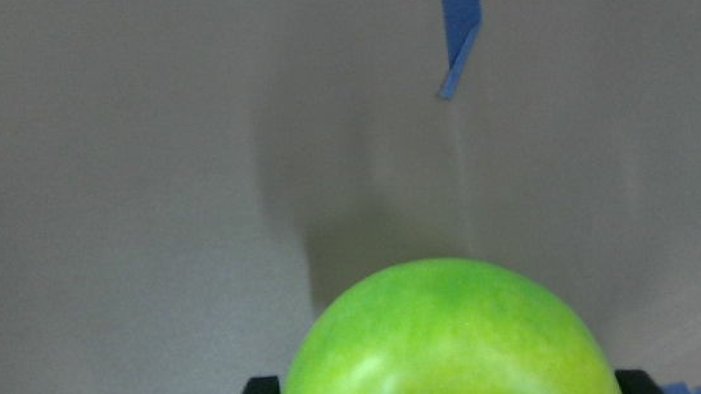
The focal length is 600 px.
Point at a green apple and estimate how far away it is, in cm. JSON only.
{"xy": [446, 371], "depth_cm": 12.4}
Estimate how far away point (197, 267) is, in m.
0.169
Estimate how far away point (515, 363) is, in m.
0.127
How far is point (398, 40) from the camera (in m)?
0.158
